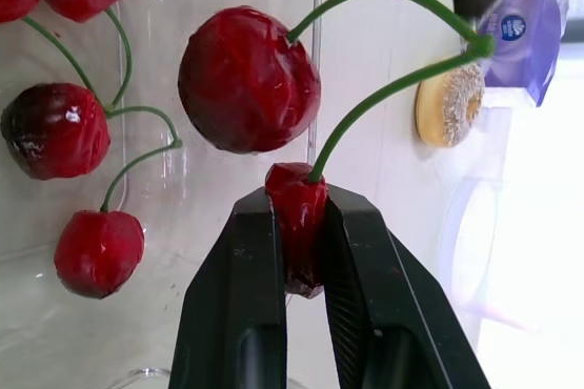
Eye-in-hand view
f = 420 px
Judging by the image, how wide do you think the freed cherry @ column 249, row 85 is? A rough figure will do.
3 centimetres

Which of the freed cherry @ column 249, row 85 or the green stem @ column 27, row 20 is the shorter distance from the camera?
The freed cherry

